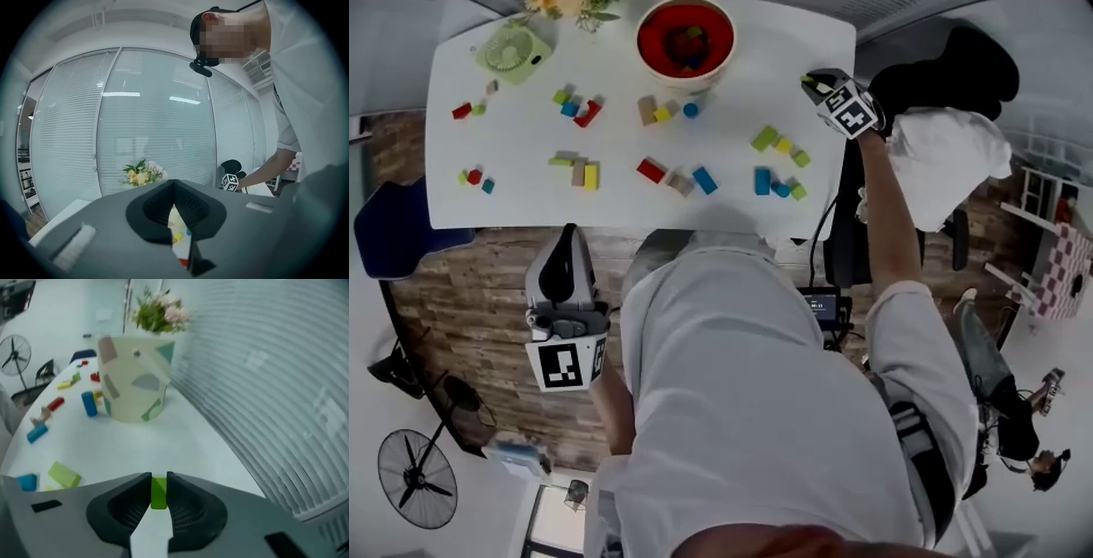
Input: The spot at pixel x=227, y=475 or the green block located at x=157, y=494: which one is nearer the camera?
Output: green block located at x=157, y=494
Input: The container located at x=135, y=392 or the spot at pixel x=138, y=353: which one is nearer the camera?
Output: spot at pixel x=138, y=353
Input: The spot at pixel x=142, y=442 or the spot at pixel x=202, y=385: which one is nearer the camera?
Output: spot at pixel x=142, y=442
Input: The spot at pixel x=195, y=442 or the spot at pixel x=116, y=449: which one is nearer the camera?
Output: spot at pixel x=116, y=449
